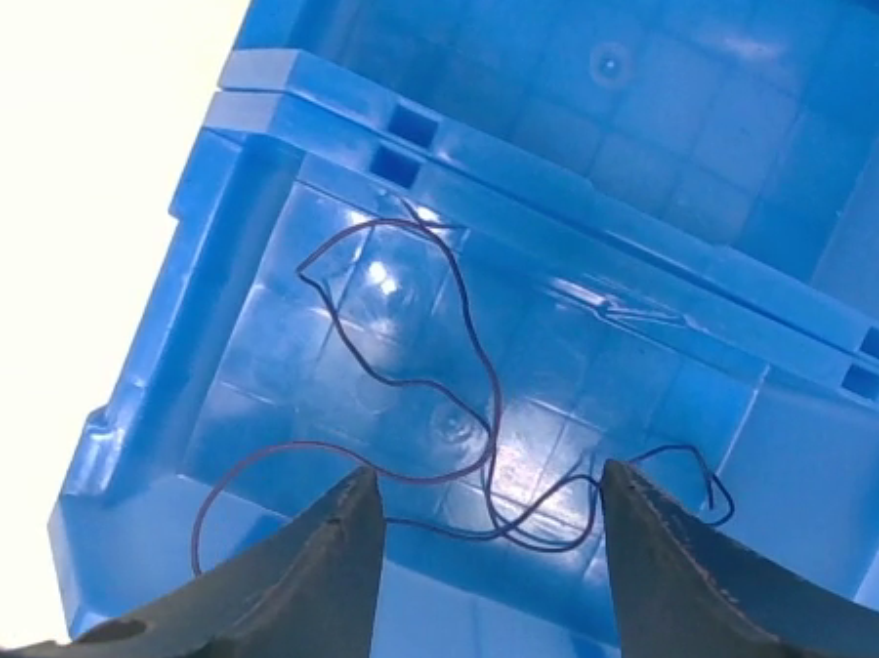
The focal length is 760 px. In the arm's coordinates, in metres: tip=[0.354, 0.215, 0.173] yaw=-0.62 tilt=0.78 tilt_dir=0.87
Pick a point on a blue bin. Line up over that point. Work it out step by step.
Blue bin: pixel (854, 114)
Spot straight below the gripper: (465, 394)
Gap right in the image ≈ 0.155 m
Gap up in the image ≈ 0.110 m
Image right, in the arm's axes = (cos(yaw), sin(yaw)) = (cos(-0.62), sin(-0.62)) = (0.814, -0.581)
Image up, in the arm's axes = (-sin(yaw), cos(yaw)) = (0.581, 0.814)
Move = gap right * image right + gap up * image up = 0.155 * (0.814, -0.581) + 0.110 * (0.581, 0.814) = (0.190, -0.001) m
Target = tip + move = (0.354, 0.215) + (0.190, -0.001) = (0.544, 0.214) m
Distance to move = sqrt(0.190^2 + (-0.001)^2) = 0.190 m
Lined up to begin with (within 0.02 m)? 0.190 >= 0.02, so no
